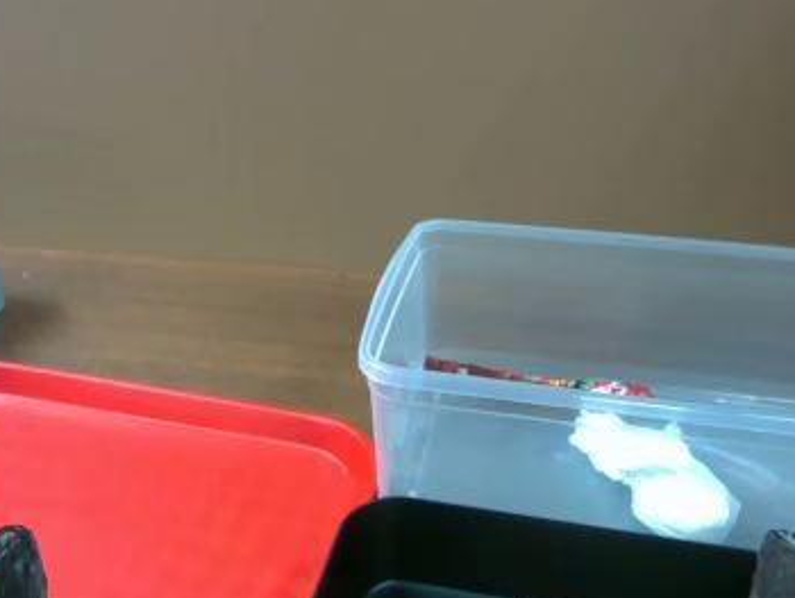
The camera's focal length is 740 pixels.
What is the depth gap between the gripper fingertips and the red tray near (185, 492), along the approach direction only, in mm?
about 228 mm
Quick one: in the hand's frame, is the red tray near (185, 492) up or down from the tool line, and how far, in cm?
17.8 cm down
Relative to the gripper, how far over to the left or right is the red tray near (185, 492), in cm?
11.0 cm to the left
